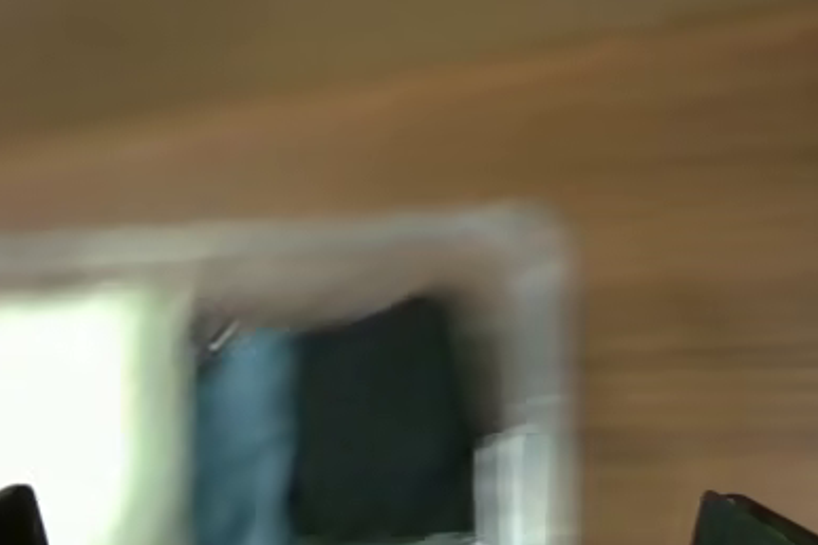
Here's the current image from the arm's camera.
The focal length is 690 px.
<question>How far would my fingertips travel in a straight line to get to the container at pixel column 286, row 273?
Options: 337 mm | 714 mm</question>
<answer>337 mm</answer>
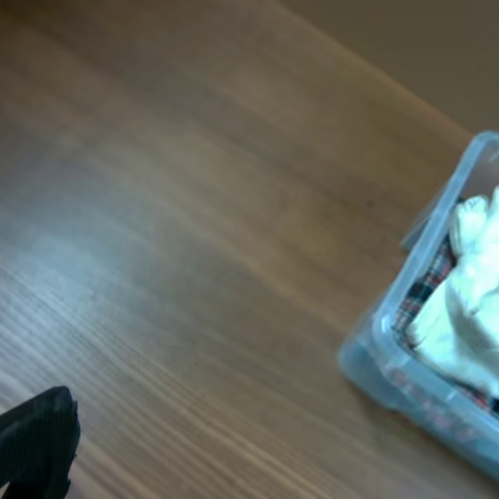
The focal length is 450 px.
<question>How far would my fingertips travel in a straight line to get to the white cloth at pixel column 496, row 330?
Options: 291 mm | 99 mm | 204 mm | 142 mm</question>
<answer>291 mm</answer>
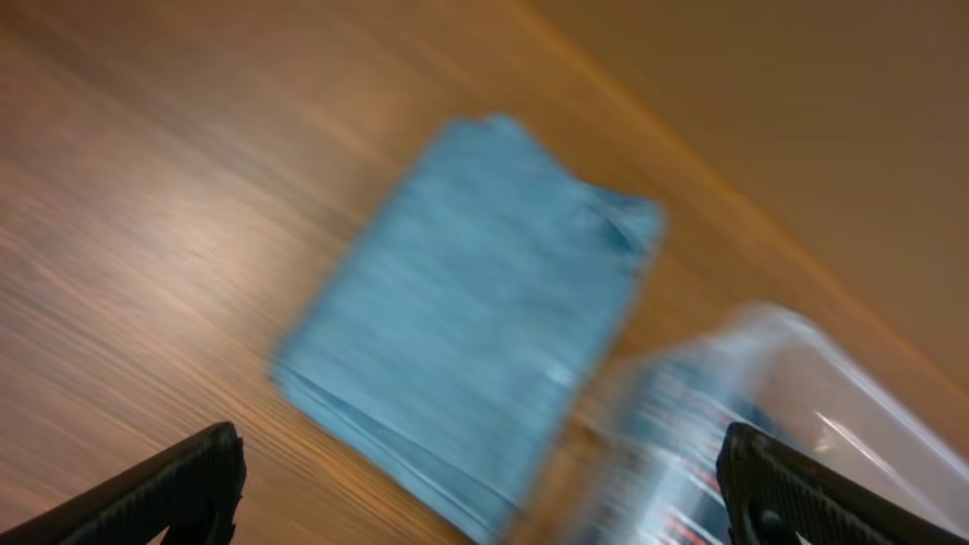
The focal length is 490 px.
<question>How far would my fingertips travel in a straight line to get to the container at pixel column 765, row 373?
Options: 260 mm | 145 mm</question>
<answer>260 mm</answer>
